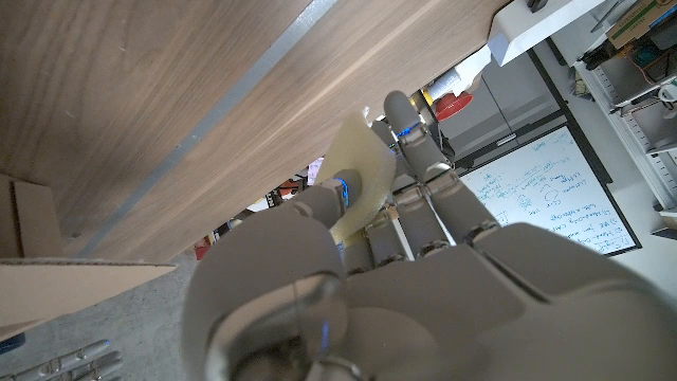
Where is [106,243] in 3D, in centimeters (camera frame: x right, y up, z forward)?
(-45.4, -7.5, 45.6)

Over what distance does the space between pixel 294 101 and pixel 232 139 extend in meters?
0.100

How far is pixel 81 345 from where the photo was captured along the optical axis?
0.771 metres

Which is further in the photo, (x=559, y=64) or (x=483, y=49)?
(x=559, y=64)

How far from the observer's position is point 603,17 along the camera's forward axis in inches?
50.71

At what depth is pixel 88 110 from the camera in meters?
0.202

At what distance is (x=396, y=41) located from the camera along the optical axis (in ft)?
0.943

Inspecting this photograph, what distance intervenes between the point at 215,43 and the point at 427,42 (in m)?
0.264

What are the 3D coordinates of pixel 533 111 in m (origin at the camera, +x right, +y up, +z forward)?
(1.417, 0.607, 1.711)

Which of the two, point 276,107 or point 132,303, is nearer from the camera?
point 276,107

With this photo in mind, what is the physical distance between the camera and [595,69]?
147.7 centimetres

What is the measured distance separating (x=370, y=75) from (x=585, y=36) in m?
1.966

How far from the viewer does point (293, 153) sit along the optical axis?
0.446 m

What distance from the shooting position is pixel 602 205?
57.17 inches

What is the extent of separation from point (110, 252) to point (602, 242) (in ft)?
7.678

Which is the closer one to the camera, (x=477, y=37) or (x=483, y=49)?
(x=477, y=37)

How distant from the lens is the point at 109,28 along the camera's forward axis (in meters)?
0.157
